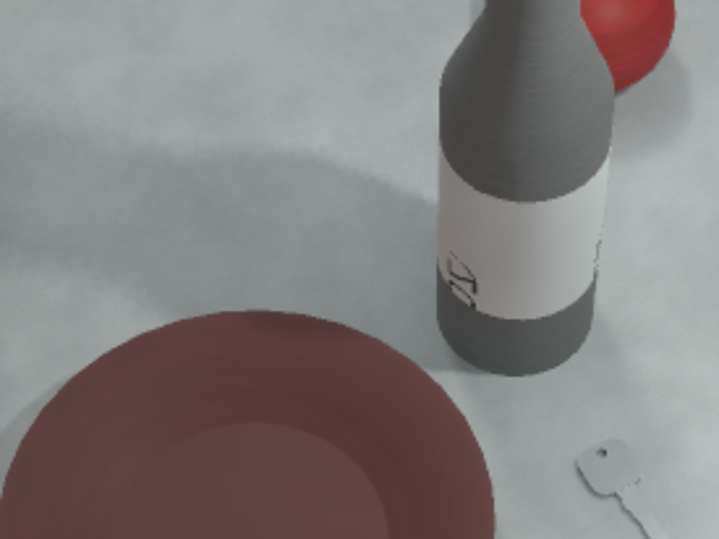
At what distance from the camera does the bottle seen at (524, 147) appear (centimeters)? Digits only. -> 95.4
Find the depth of point (406, 519). Use centimeters. Digits only. -> 103.3
what's the real distance the bottle seen at (524, 147) to point (681, 192)
Use centimeters. Digits only. -> 17.9
Say the depth of point (205, 514). Use centimeters. Digits only. -> 103.9
So how far is point (278, 365) from point (205, 514) (centimeters)? Digits only. -> 6.3
How far away from the viewer does point (160, 265) sit (centimeters)? Digits only. -> 110.3
